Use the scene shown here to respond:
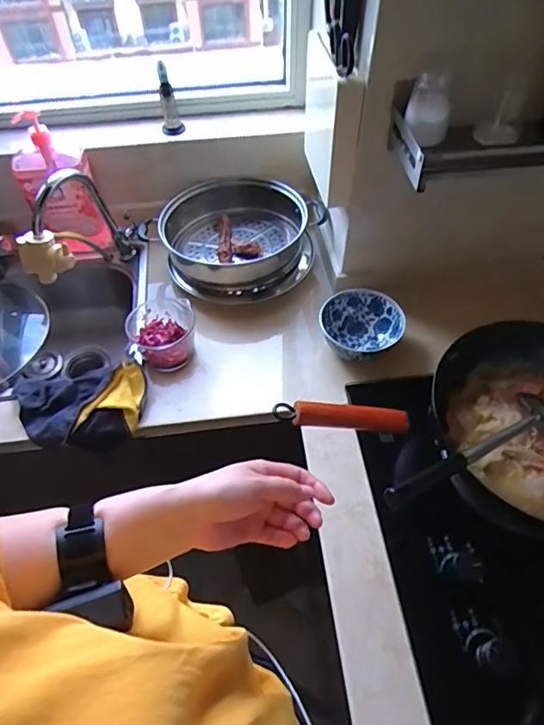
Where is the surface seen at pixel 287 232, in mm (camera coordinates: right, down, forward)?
(34, -276, 1025)

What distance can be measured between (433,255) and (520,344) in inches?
11.83

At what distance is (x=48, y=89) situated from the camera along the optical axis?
1.084 m

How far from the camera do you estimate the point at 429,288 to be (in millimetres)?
1004

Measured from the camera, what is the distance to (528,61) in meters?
0.583

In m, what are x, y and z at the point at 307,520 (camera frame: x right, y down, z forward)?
(0.033, 0.146, 0.448)

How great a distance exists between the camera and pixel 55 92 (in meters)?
1.041

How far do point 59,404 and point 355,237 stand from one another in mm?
587

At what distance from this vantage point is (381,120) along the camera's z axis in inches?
27.77

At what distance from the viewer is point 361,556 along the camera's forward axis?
66.2cm

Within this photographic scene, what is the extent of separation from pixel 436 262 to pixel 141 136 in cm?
66.1

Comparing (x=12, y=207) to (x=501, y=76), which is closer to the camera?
(x=501, y=76)

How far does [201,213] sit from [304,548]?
0.883 meters

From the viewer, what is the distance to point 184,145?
3.353 feet

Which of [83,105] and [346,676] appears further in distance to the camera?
[83,105]

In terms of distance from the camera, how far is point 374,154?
75.3cm

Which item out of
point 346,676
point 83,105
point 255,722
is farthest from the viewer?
point 83,105

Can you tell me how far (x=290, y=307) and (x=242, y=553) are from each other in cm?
69.3

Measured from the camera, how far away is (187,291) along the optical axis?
970mm

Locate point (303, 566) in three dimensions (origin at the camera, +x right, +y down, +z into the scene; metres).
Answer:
(0.083, 0.539, 1.283)

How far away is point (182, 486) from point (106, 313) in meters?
0.826

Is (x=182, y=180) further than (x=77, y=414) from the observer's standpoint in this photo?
Yes

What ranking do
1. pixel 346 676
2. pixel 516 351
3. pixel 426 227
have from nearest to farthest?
pixel 346 676, pixel 516 351, pixel 426 227
